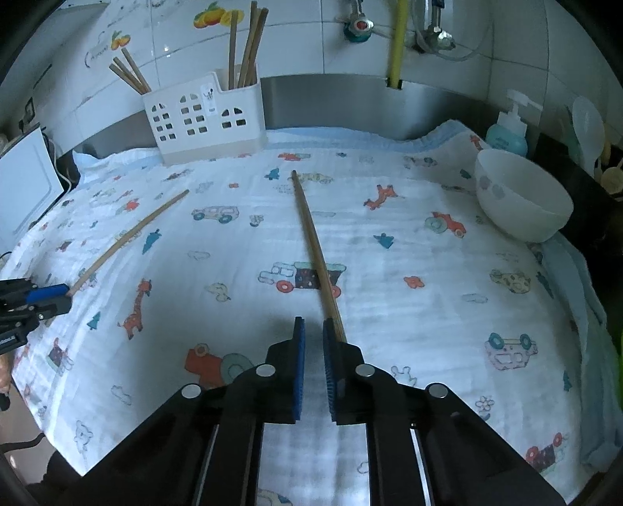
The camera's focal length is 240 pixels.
Is it the white holder at pixel (206, 117) or the spot at (491, 371) that's farther from the camera?
The white holder at pixel (206, 117)
The spot at (468, 389) is how far from the camera? Roughly is fine.
10 centimetres
How far into the scene is the spot at (491, 244), counting from the camera? Roughly is fine.
18 centimetres
Would you say the spot at (304, 464) or the spot at (278, 243) is farther from the camera?
The spot at (278, 243)
Checking: how far is the spot at (354, 258) from my camera right now? Roughly is fine.
17 centimetres
What distance separates the spot at (491, 244) from the white holder at pixel (206, 117)? Roughly is fine.
39 centimetres
